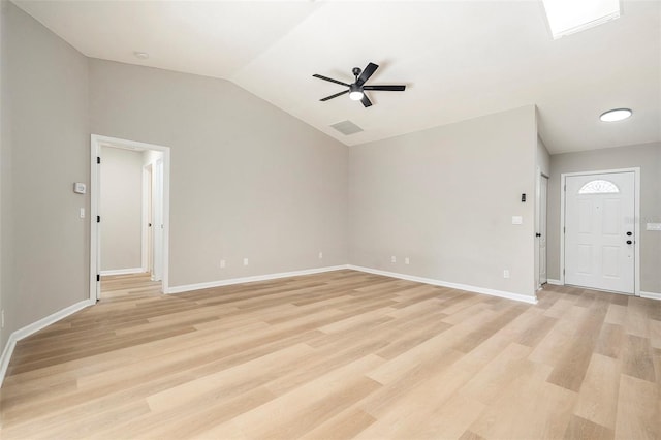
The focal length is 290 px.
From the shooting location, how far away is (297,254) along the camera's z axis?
6.16 metres

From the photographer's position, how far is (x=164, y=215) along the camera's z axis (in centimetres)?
453

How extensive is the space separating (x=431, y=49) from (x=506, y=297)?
3786 mm

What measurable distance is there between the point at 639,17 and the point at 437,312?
362 centimetres

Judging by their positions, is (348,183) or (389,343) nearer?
(389,343)

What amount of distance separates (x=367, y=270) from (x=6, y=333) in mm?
5581

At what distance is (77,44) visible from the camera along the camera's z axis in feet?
11.6

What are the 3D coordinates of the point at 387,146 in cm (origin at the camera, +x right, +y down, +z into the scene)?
(125, -161, 634)

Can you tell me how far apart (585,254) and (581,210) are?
2.71 ft

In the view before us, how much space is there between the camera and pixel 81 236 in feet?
12.2

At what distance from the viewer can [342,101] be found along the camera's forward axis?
5230mm

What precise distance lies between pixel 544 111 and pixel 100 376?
6.13 metres

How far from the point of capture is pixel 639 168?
4828 millimetres

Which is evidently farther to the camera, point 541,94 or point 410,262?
point 410,262

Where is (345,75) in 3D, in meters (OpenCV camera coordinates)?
(0.22, -2.16, 4.36)

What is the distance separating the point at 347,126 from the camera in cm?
612

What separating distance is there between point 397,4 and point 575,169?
484 centimetres

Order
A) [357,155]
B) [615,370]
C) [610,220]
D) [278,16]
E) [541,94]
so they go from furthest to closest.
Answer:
[357,155] → [610,220] → [541,94] → [278,16] → [615,370]

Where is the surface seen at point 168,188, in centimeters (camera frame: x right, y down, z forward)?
(-251, -49, 451)

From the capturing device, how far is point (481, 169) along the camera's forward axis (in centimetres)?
492

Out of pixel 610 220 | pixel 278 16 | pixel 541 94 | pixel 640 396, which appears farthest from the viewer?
pixel 610 220

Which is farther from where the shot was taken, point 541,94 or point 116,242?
point 116,242

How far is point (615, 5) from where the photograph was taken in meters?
2.71
